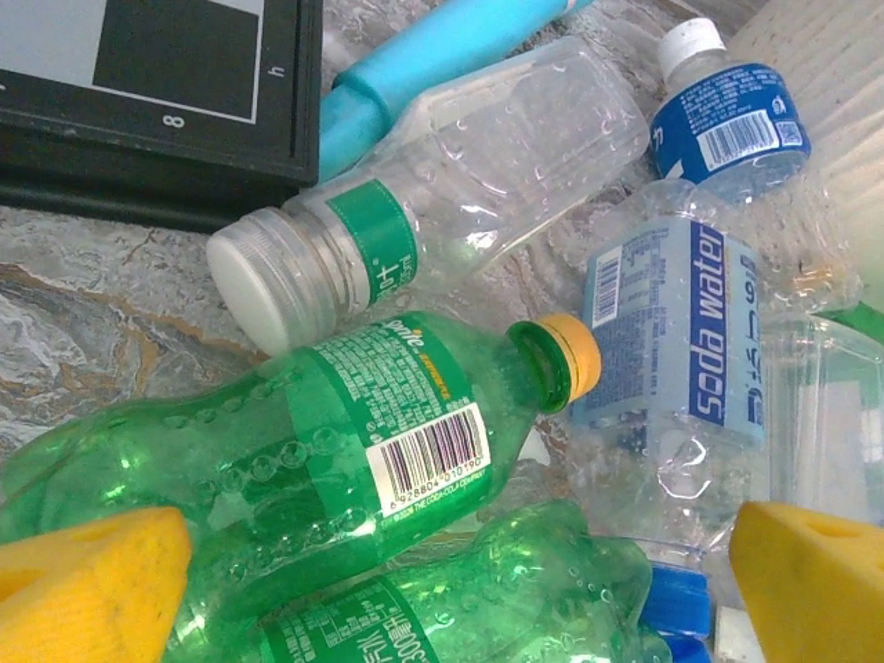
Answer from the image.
(1) In OpenGL-style texture coordinates with v = 0 at the bottom of the image, which has the smaller v, the green bottle near <311, 468> or the white cap near <692, 37>?
A: the white cap
B: the green bottle
Solution: B
(2) Which side of the yellow cap near <575, 339>, left or right in the camera view, faces away from the green bottle near <311, 468>?
A: left
B: right
Solution: B
(3) If you covered the half of the photo that doesn't show the yellow cap near <575, 339>, which half would stay visible, right or left?
A: right
B: left
Solution: A
(4) Flicking between left and right images of a stereo camera here, which would appear to jump more: the white cap near <692, 37> or the yellow cap near <575, 339>?
A: the white cap
B: the yellow cap
Solution: B
(5) If the rule is 'grab the white cap near <692, 37> unless it is closer to the camera than the green bottle near <311, 468>', should the white cap near <692, 37> be grabbed?
A: no
B: yes
Solution: B
